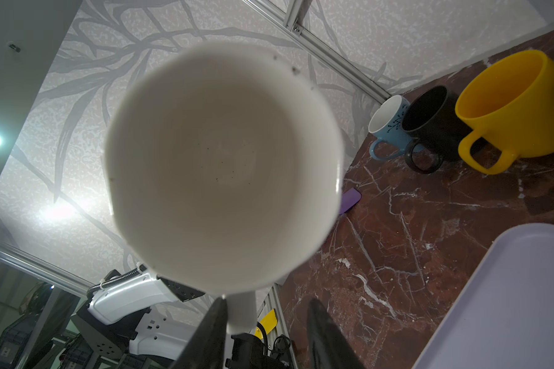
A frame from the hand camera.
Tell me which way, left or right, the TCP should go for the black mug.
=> Right
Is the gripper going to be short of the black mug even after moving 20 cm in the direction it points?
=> Yes
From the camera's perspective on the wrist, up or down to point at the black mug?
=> Up
